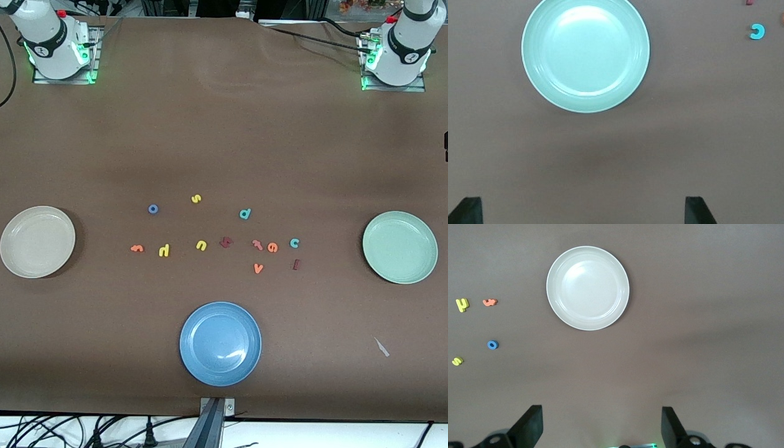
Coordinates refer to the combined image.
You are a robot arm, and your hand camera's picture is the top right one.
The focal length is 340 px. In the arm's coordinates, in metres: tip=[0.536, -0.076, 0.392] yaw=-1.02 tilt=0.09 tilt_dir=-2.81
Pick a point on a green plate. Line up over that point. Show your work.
Green plate: at (584, 48)
Spot straight below the gripper: (604, 71)
Gap right in the picture ≈ -0.031 m
Gap up in the picture ≈ 0.038 m
Picture right, in the arm's axes = (cos(yaw), sin(yaw)) = (cos(-1.02), sin(-1.02)) = (0.523, -0.852)
Picture up, in the arm's axes = (-sin(yaw), cos(yaw)) = (0.852, 0.523)
Move = gap right × picture right + gap up × picture up = -0.031 × (0.523, -0.852) + 0.038 × (0.852, 0.523) = (0.016, 0.046) m
New position = tip + move = (0.536, -0.076) + (0.016, 0.046) = (0.552, -0.030) m
Length of the move = √(0.016² + 0.046²) = 0.049 m
Lined up before the move (within 0.02 m)? 0.049 ≥ 0.02, so no
